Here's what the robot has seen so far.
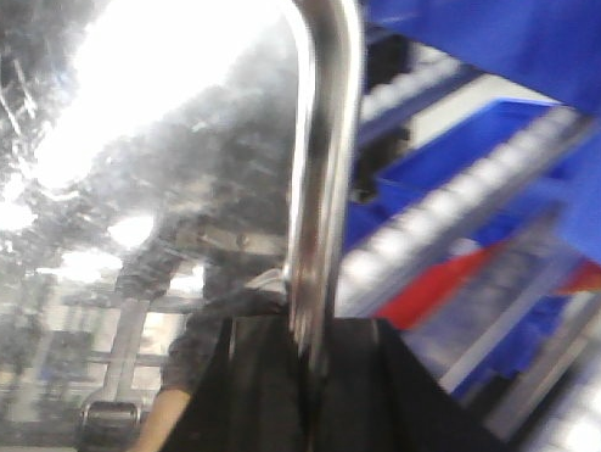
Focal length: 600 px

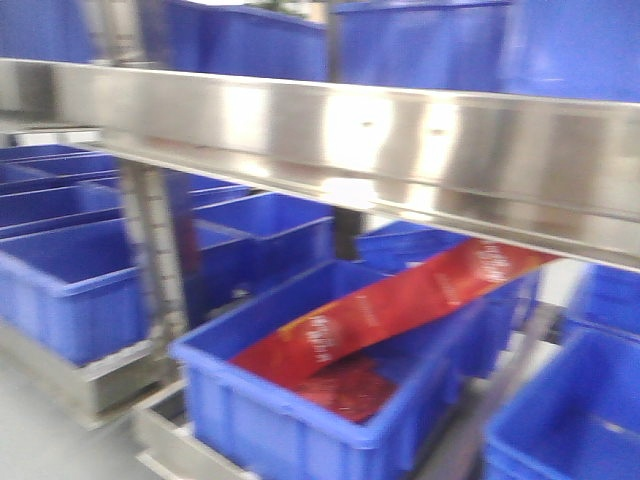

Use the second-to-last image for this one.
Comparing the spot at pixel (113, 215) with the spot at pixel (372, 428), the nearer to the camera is the spot at pixel (372, 428).
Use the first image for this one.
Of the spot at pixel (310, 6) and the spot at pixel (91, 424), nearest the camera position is the spot at pixel (310, 6).
